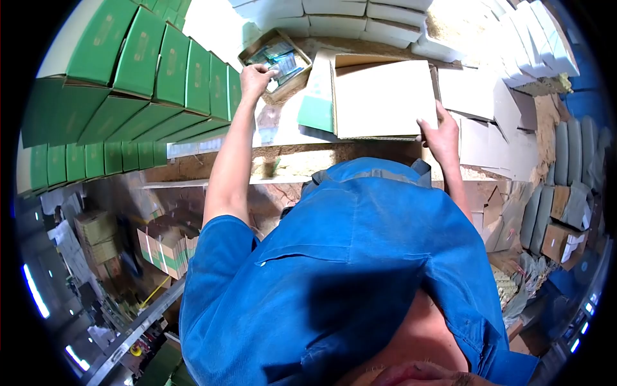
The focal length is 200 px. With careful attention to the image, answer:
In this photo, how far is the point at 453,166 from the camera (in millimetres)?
308

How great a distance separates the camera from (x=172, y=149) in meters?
0.69

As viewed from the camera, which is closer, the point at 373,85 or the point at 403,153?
the point at 373,85

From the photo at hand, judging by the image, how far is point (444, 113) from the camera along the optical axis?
1.052ft

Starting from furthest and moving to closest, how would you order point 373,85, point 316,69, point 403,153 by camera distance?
point 403,153 → point 316,69 → point 373,85

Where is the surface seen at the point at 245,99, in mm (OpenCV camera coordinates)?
(-165, -210, 400)

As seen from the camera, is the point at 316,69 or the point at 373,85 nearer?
the point at 373,85

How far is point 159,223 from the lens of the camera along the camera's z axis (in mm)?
1090

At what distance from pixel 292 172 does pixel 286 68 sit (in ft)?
1.24

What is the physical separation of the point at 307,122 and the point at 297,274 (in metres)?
0.50

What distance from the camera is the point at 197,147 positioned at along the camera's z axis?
0.68m

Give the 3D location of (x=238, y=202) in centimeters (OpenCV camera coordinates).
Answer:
(-14.4, 2.2, 34.5)

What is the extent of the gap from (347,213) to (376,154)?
49.3 cm

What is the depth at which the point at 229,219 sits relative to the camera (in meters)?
0.27

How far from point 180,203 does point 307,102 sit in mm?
1495

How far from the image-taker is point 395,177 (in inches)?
11.09

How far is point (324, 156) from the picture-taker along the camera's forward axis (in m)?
0.70

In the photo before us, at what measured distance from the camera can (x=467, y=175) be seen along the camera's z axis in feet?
2.09

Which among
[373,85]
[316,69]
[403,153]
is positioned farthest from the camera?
[403,153]

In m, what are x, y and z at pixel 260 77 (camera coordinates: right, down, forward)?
(-0.139, -0.279, 0.414)

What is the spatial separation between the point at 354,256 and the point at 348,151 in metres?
0.54

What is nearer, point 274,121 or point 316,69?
point 316,69

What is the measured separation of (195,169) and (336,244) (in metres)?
0.92
